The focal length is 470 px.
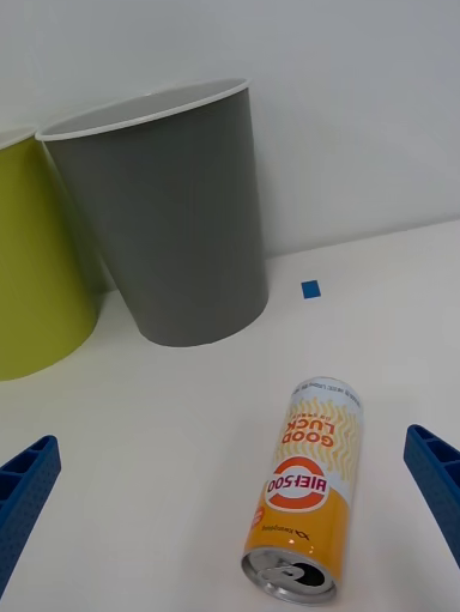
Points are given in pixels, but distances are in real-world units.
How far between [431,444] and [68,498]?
1.003ft

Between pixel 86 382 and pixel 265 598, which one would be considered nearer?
pixel 265 598

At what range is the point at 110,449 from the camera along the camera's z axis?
0.390 meters

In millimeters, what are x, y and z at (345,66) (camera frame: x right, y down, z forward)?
(129, -267, 523)

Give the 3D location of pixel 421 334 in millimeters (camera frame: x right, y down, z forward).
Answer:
(176, 27, 433)

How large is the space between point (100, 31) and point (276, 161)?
0.785ft

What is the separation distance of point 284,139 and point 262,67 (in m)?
0.083

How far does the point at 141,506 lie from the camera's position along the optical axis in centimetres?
33.6

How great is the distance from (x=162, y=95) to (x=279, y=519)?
1.508 ft

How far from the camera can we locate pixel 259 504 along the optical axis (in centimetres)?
26.8

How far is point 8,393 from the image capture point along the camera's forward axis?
0.492 meters

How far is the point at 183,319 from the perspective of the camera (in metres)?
0.476

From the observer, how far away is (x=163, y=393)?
44.0 centimetres

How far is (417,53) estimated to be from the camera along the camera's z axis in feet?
1.698

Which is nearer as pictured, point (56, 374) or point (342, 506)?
point (342, 506)

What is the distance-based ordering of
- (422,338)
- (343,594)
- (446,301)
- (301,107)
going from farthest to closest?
1. (301,107)
2. (446,301)
3. (422,338)
4. (343,594)

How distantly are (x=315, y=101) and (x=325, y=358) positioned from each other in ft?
1.000

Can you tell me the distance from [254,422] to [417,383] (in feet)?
0.445

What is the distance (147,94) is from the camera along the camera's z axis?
534mm

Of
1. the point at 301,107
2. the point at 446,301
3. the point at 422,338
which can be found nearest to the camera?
the point at 422,338

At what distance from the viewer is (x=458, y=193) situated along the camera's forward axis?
1.974ft

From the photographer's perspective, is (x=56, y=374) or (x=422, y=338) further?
(x=56, y=374)

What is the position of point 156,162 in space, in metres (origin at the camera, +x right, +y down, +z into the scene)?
(-0.059, -0.115, 0.378)
